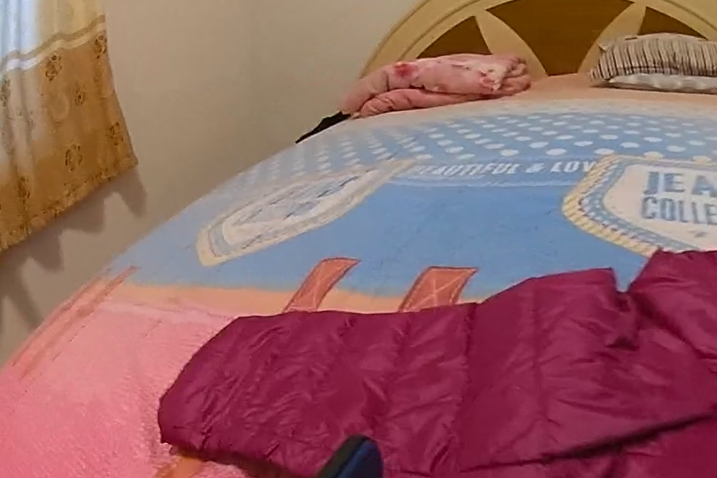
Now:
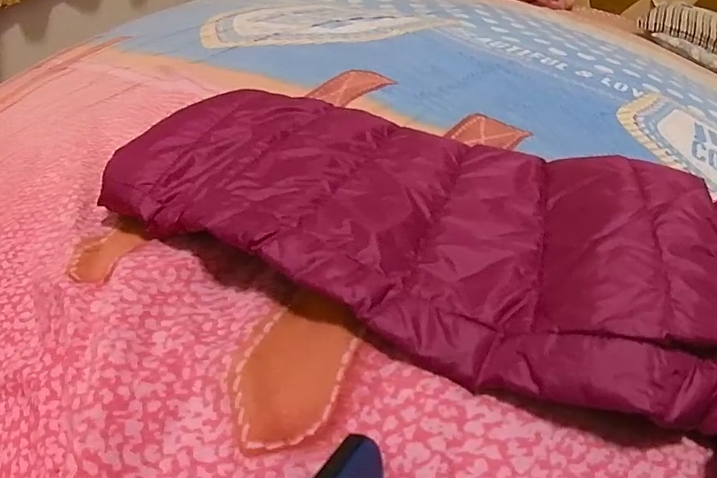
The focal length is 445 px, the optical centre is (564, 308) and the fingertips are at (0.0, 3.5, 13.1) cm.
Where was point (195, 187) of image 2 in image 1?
[223, 418]
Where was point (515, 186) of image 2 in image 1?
[445, 344]
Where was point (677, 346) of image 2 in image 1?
[556, 458]
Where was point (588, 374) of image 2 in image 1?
out of view
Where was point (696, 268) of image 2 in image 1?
[572, 382]
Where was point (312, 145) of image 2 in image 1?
[294, 362]
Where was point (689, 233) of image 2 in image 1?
[570, 347]
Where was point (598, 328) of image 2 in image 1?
[490, 462]
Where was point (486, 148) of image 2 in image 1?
[428, 310]
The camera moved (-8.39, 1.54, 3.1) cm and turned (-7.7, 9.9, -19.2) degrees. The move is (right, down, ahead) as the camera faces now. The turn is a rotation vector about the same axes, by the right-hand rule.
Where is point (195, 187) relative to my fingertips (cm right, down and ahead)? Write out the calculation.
Match in image 1: (223, 418)
Lens distortion: too large to triangulate
Estimated depth ≈ 12.8 cm
Right of the camera ≈ -14.9 cm
Down from the camera ≈ -4.8 cm
From the fingertips = (right, down, depth) - fingertips = (-14.9, -4.8, 12.8) - (0.0, 3.5, 13.1) = (-14.9, -8.3, -0.3) cm
Would closing now pinch that exact spot? no
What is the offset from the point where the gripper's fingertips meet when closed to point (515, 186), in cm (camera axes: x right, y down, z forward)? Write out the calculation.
Match in image 1: (445, 344)
Lens distortion: small
Corrected for the turn = (445, 344) rotated by (7.7, -9.9, 19.2) degrees = (363, 228)
Shift in x = 363 - 515 = -152 px
Pixels from centre = 363 - 564 = -201 px
Depth = (focal length × move right - pixels from centre × move ahead) / shift = (445 × (-8.39) - (-201) × 3.1) / (-152) = (-3733.55 - (-623.1)) / (-152) = -3110.45 / (-152) = 20.5 cm
Right of the camera ≈ -2.3 cm
Down from the camera ≈ -5.8 cm
From the fingertips = (right, down, depth) - fingertips = (-2.3, -5.8, 20.5) - (0.0, 3.5, 13.1) = (-2.3, -9.3, 7.4) cm
Would closing now pinch that exact spot? no
